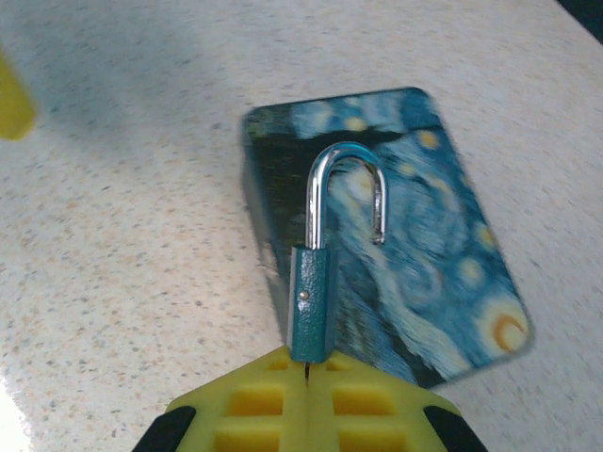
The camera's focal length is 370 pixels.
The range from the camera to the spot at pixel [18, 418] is 20.6 centimetres.
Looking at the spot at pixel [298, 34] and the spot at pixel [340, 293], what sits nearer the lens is the spot at pixel [340, 293].
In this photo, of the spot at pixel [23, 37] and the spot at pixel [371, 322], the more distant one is the spot at pixel [23, 37].
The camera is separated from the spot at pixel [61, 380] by 21.5 centimetres.
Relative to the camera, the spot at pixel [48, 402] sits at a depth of 21.1 centimetres.
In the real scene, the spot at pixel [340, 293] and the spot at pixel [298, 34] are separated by 25.6 centimetres, point to point.
